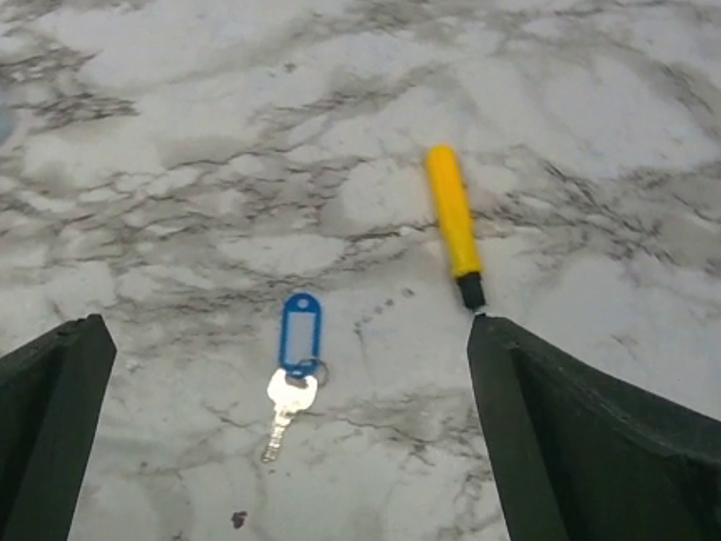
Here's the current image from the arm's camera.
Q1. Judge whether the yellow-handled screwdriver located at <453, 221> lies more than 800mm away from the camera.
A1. No.

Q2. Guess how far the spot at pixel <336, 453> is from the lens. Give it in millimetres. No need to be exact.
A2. The spot at pixel <336, 453> sits about 359mm away.

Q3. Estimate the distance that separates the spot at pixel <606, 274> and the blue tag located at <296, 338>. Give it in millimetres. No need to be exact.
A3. Looks like 181mm.

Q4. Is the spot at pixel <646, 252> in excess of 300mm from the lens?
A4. Yes.

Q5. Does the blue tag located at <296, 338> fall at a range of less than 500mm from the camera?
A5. Yes.

